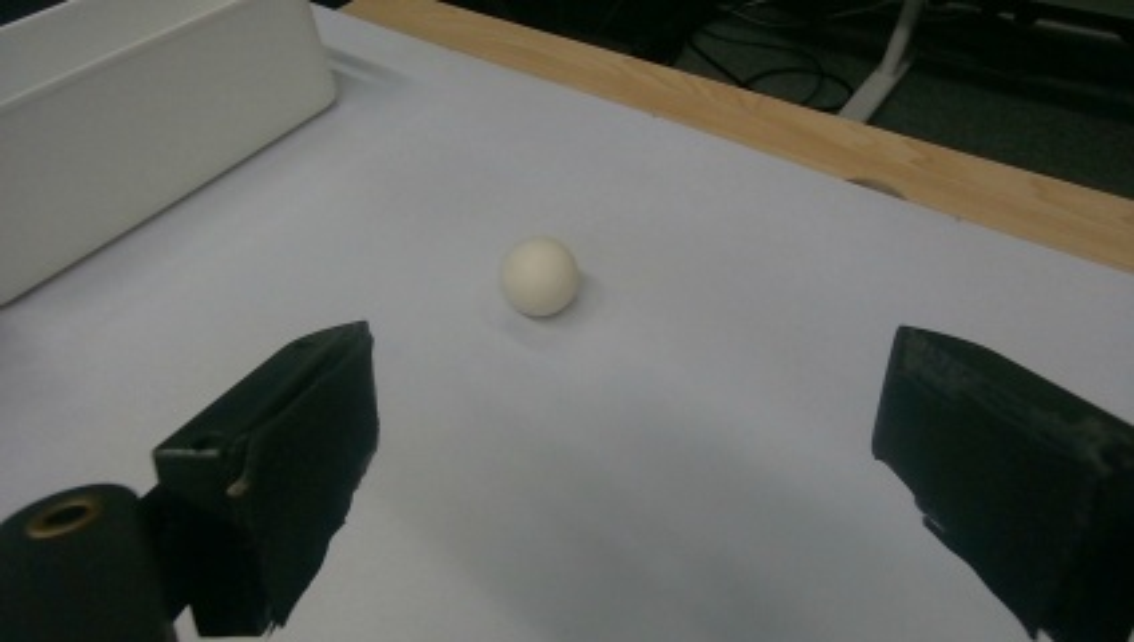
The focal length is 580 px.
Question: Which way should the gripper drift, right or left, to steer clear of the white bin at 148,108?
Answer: Right.

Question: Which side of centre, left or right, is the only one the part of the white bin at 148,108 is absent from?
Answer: Right.

